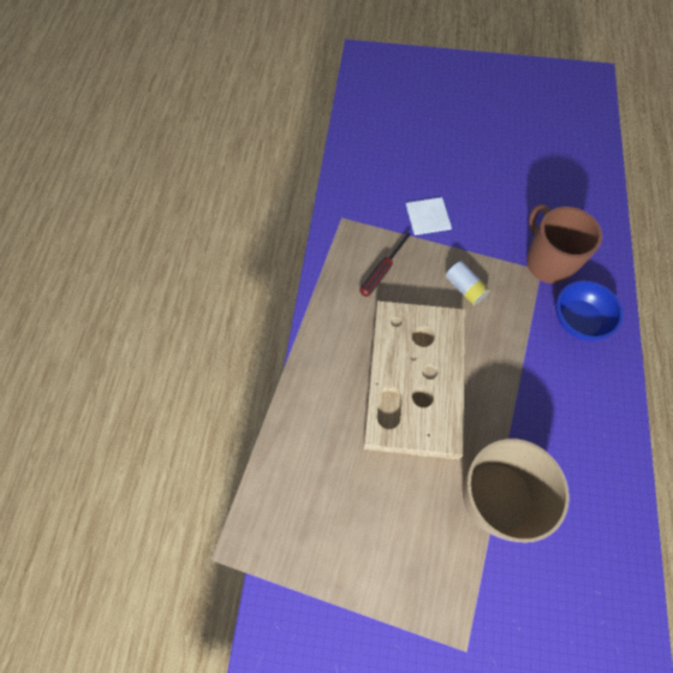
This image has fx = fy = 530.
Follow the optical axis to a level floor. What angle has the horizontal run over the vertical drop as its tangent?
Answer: 23°
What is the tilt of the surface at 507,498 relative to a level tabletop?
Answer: 0°
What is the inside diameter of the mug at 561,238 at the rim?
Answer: 7.6cm
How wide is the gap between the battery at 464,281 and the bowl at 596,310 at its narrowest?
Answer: 9.5cm
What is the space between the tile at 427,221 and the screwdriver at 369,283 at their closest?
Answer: 1.1cm
